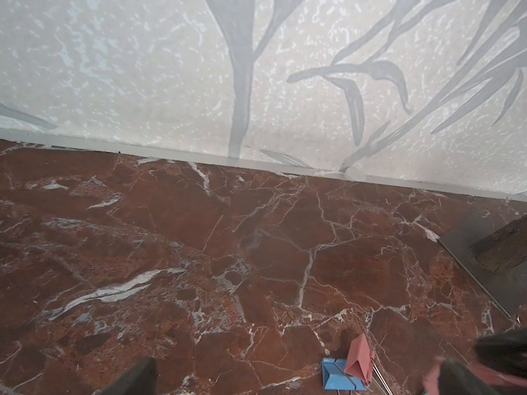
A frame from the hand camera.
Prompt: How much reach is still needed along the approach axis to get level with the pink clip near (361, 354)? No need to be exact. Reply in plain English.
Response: Along the gripper's pointing direction, the pink clip near (361, 354) lies ahead of the fingertips by 141 mm.

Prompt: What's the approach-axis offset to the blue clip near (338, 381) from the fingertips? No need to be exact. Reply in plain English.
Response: Counting only the direction the gripper points, the blue clip near (338, 381) is ahead of the jaw tips by 129 mm.

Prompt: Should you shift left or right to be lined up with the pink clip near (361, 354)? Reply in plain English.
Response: The lateral correction needed for the pink clip near (361, 354) is to the right.

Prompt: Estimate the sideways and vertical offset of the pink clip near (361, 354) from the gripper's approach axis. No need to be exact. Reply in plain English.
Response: The sideways and vertical offset from the gripper's axis to the pink clip near (361, 354) is 68 mm right and 168 mm down.

